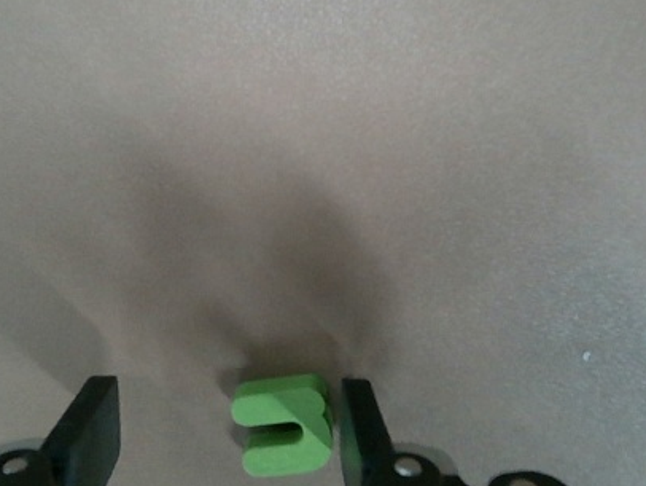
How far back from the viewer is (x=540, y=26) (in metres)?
0.140

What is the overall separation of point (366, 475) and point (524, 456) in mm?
62

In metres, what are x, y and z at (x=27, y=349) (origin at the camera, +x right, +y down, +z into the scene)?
(-0.081, 0.029, 0.164)

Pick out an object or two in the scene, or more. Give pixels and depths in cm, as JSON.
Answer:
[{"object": "green letter", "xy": [284, 424], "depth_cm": 16.7}]

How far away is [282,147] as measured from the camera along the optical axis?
0.148 m

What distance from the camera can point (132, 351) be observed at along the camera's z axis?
0.163 metres

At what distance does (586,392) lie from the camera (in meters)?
0.164

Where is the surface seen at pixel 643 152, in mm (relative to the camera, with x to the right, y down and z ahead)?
(74, -21, 147)

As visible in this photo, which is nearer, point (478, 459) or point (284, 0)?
point (284, 0)

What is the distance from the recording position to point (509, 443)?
16.8 cm

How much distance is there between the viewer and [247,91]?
0.475 feet

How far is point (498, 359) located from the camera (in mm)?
162

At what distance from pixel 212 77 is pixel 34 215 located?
5.9 centimetres

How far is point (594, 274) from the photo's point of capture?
15.5 cm

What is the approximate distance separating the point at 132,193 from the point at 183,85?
3.0cm

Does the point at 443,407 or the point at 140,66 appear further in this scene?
the point at 443,407

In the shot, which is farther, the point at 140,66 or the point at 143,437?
the point at 143,437

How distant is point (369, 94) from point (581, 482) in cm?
11.4
